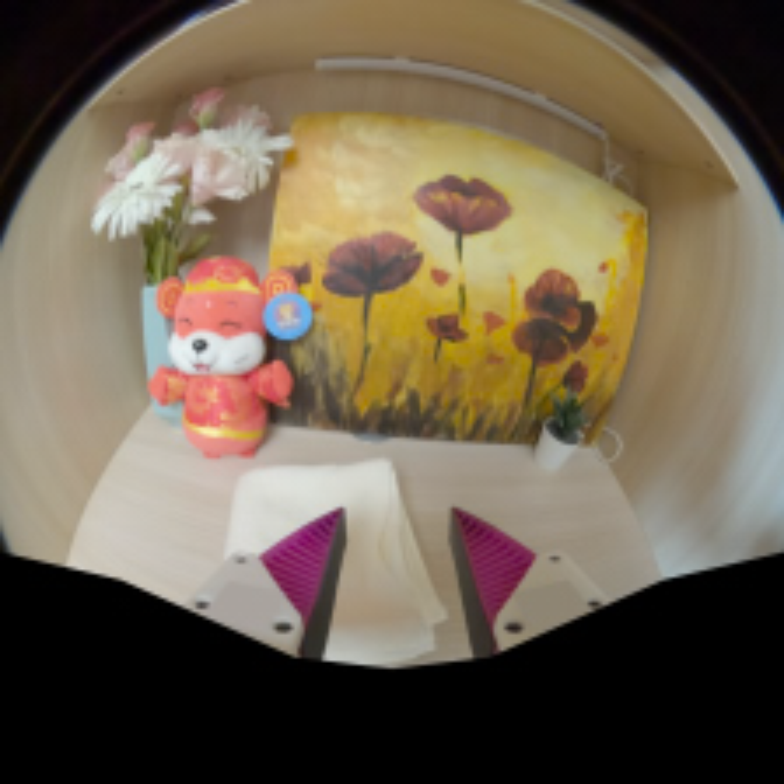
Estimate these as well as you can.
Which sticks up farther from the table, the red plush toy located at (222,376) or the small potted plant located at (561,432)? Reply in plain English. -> The one that's taller is the red plush toy.
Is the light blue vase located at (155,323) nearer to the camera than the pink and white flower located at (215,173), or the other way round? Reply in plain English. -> In this photo, of the pink and white flower located at (215,173) and the light blue vase located at (155,323), the one closer to the camera is the pink and white flower.
